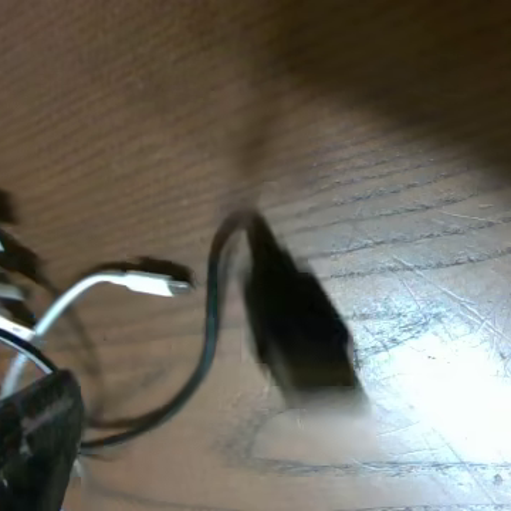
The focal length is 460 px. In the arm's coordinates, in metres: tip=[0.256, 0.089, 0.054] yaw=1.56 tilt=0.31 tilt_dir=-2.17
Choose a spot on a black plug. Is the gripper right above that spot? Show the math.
Black plug: pixel (303, 339)
Where the gripper would land: (354, 308)
Gap right in the image ≈ -0.019 m
Gap up in the image ≈ -0.014 m
Image right, in the arm's axes = (cos(yaw), sin(yaw)) = (cos(1.56), sin(1.56)) = (0.011, 1.000)
Image up, in the arm's axes = (-sin(yaw), cos(yaw)) = (-1.000, 0.011)
Move = gap right · image right + gap up · image up = -0.019 · (0.011, 1.000) + (-0.014) · (-1.000, 0.011) = (0.014, -0.019) m
New position = tip + move = (0.256, 0.089) + (0.014, -0.019) = (0.270, 0.070) m
Distance to move = √(0.014² + (-0.019)²) = 0.024 m
Lined up (within 0.02 m)? 0.024 ≥ 0.02, so no
